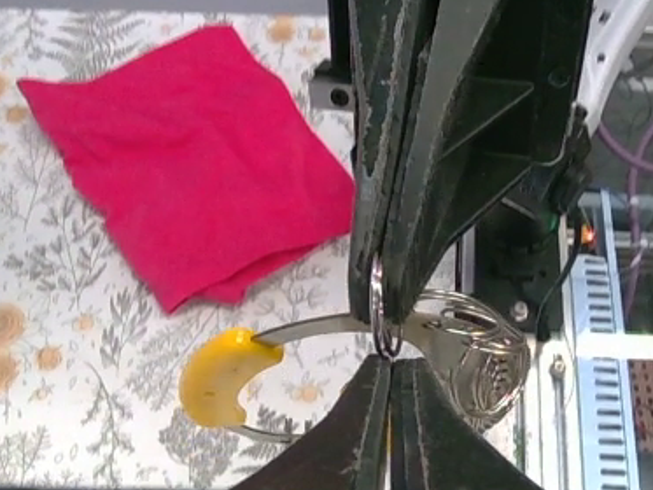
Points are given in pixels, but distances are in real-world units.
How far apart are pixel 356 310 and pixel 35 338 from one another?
49.1cm

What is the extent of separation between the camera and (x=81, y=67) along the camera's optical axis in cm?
73.3

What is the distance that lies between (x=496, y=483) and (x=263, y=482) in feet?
0.091

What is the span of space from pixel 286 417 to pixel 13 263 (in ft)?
0.915

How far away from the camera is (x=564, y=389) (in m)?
0.494

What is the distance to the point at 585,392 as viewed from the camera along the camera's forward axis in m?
0.490

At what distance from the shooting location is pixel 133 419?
52.0 cm

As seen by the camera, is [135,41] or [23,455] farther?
[135,41]

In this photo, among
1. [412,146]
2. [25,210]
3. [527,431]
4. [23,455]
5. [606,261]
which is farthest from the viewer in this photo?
[25,210]

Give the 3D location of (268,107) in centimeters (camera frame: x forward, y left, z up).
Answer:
(65.3, 5.2, 12.7)

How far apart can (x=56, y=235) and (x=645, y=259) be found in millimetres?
506

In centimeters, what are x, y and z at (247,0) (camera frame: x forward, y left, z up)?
(79.6, 8.6, 27.3)

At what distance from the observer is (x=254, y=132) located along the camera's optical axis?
2.078 ft

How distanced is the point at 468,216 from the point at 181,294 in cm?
41.2

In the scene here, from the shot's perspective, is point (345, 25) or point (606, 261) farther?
point (606, 261)

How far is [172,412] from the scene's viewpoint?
1.705ft

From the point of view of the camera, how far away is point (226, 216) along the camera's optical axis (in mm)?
579

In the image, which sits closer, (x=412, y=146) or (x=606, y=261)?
(x=412, y=146)

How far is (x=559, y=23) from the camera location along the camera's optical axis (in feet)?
0.560

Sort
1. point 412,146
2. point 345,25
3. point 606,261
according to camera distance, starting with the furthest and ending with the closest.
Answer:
point 606,261, point 345,25, point 412,146

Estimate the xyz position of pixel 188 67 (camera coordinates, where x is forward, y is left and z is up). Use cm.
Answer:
(69.2, 13.2, 17.2)

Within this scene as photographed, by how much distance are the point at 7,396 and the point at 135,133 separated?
24.6 cm

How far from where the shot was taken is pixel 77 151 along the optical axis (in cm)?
64.3
